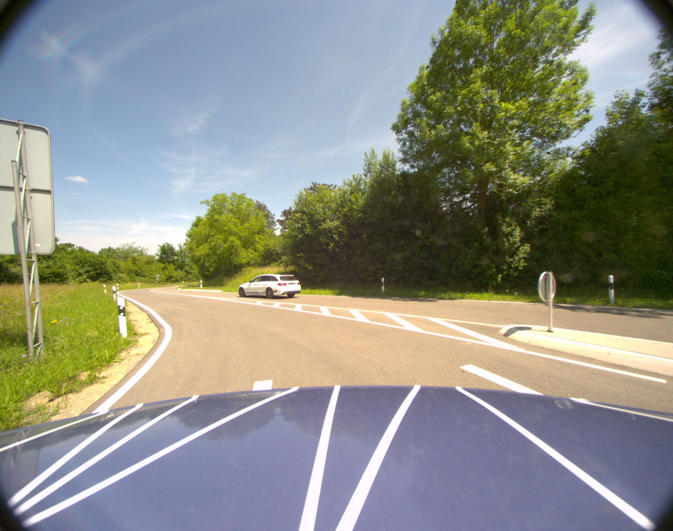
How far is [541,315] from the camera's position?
775 cm

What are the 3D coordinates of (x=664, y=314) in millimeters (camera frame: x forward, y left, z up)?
(7158, -9895, -1397)

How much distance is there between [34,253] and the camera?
4580 mm

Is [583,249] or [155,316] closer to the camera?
[155,316]

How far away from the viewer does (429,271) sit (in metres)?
15.4

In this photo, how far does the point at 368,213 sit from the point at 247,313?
10.3m

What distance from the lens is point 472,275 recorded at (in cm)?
1392

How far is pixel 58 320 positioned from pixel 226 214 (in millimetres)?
22483

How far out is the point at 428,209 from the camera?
12935 mm

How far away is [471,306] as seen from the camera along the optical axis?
9.50 m

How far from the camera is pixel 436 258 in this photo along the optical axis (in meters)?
14.7

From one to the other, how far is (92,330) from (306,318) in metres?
6.44

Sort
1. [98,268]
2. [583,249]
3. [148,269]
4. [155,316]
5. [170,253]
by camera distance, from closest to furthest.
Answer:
[155,316] → [583,249] → [98,268] → [148,269] → [170,253]

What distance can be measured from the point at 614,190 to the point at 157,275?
7426 cm

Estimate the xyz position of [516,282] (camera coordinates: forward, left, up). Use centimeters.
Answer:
(1240, -937, -76)

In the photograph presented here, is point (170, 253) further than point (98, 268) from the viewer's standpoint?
Yes

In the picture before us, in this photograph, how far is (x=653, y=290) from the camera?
31.3 feet

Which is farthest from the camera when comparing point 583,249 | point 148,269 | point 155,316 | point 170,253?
point 170,253

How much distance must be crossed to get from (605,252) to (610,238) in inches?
25.6

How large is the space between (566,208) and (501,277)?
4.44m

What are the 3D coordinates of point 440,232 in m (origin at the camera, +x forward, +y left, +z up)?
(14.07, -6.10, 2.10)

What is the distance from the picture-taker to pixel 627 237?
31.7 ft
